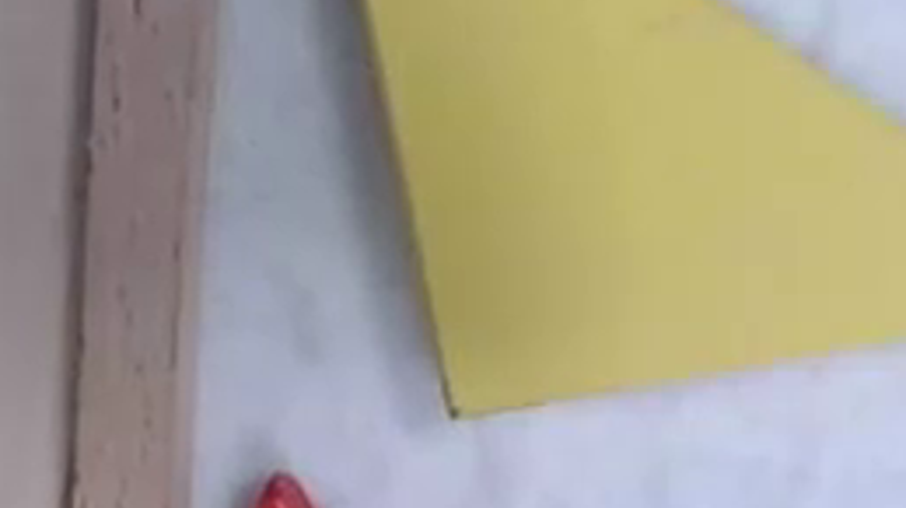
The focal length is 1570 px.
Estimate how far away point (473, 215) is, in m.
0.16
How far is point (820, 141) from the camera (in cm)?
15.6
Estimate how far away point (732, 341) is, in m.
0.16
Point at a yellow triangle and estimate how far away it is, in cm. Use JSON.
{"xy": [641, 134], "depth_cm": 15.6}
